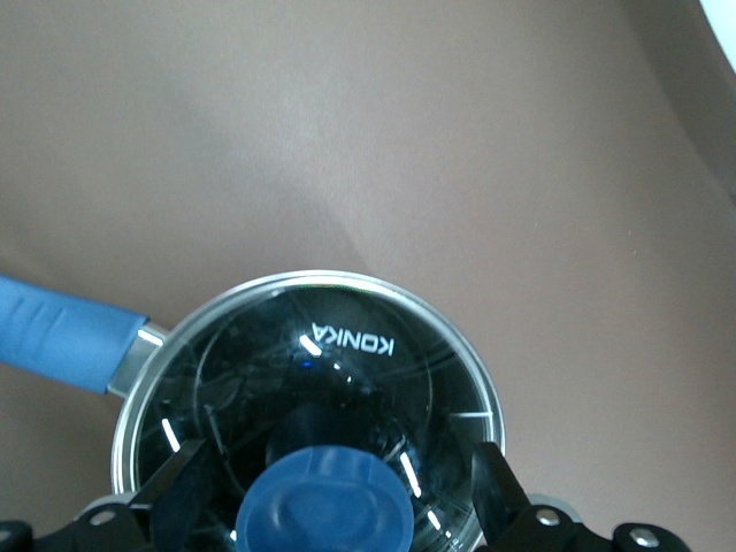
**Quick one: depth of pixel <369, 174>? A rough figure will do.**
The depth is 28 centimeters.

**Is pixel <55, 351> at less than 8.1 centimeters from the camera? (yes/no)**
no

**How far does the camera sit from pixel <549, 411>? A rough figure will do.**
About 30 centimeters.

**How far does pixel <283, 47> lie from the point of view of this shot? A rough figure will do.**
About 26 centimeters.

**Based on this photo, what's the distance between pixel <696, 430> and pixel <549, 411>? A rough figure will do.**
Estimated: 12 centimeters.

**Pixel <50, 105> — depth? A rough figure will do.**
Roughly 25 centimeters.

